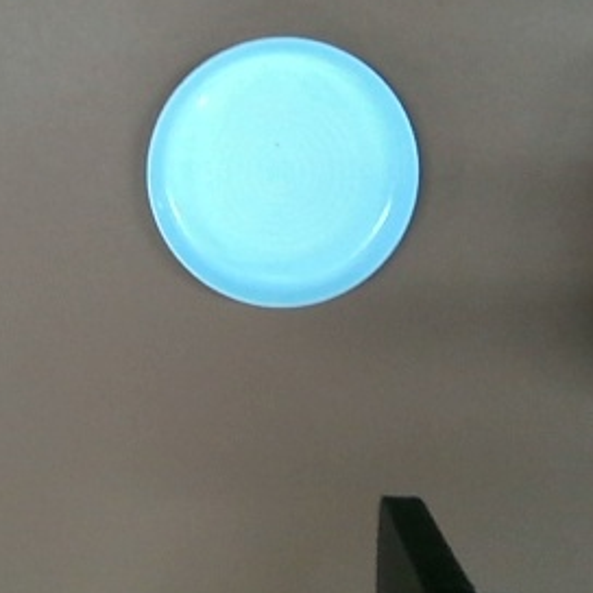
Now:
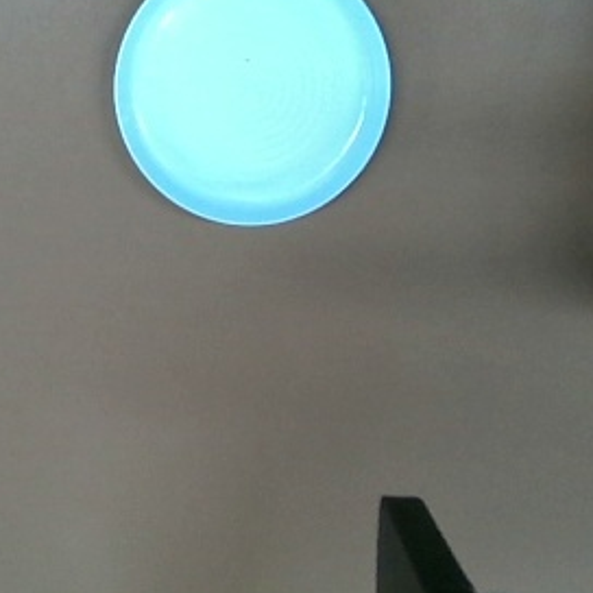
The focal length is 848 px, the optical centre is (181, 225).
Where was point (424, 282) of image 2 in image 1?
[453, 364]
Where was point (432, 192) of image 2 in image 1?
[461, 275]
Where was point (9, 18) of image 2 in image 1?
[47, 103]
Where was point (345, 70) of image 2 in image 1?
[373, 155]
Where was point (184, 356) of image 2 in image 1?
[213, 435]
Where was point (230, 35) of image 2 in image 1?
[260, 121]
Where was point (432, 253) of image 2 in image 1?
[462, 336]
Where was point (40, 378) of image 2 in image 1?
[70, 455]
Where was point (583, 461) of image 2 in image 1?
out of view
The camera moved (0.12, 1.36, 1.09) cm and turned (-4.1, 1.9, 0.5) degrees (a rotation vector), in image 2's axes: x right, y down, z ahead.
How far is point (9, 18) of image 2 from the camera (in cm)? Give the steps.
In image 1: (47, 103)
Lens distortion: small
Corrected for the turn = (47, 103) rotated by (4.1, -1.9, -0.5) degrees = (15, 41)
Parallax in y = 41 - 18 = 23 px
Pixels from centre = 41 - 225 = -184 px
Depth = (focal length × move down - pixels from centre × move ahead) / parallax = (848 × 1.36 - (-184) × 1.09) / 23 = (1153.28 - (-200.56)) / 23 = 1353.84 / 23 = 58.9 cm
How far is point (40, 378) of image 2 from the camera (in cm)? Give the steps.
In image 1: (70, 455)
Lens distortion: small
Corrected for the turn = (70, 455) rotated by (4.1, -1.9, -0.5) degrees = (45, 393)
Parallax in y = 393 - 378 = 15 px
Pixels from centre = 393 - 225 = 168 px
Depth = (focal length × move down - pixels from centre × move ahead) / parallax = (848 × 1.36 - 168 × 1.09) / 15 = (1153.28 - 183.12) / 15 = 970.16 / 15 = 64.7 cm
